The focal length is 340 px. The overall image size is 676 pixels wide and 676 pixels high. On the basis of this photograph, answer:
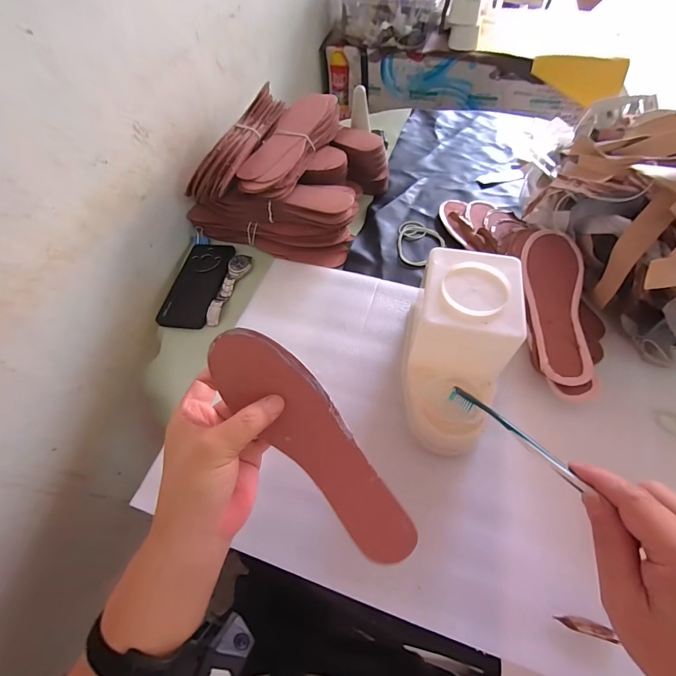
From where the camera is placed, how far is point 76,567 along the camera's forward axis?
1.650ft

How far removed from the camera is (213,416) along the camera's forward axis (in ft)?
0.97

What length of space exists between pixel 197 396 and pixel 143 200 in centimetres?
34.5

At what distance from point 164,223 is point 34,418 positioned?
0.32 m

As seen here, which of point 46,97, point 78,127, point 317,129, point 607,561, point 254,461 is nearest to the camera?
point 607,561

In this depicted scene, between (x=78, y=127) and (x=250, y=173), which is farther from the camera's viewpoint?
(x=250, y=173)

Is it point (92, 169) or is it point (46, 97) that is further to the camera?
point (92, 169)

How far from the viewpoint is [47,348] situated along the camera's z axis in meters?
0.41

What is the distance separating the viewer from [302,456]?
278mm

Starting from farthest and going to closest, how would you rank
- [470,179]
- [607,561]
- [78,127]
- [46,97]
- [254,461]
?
[470,179], [78,127], [46,97], [254,461], [607,561]

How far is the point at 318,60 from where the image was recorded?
3.058 feet

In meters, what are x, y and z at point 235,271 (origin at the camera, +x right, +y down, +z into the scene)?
(-0.164, -0.106, 0.543)

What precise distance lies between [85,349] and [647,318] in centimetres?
70.7

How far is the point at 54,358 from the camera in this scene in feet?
1.37

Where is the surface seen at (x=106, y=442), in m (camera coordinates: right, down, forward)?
(-0.352, 0.159, 0.519)

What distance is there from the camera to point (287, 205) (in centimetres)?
51.4

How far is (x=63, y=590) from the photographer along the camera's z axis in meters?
0.49

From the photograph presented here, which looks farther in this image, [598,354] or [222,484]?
[598,354]

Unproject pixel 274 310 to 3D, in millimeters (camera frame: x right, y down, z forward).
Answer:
(-89, -39, 484)

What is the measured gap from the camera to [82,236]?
0.41 meters

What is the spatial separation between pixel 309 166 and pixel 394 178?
191 mm

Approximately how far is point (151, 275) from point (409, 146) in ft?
1.83

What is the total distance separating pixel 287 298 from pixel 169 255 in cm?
22.3
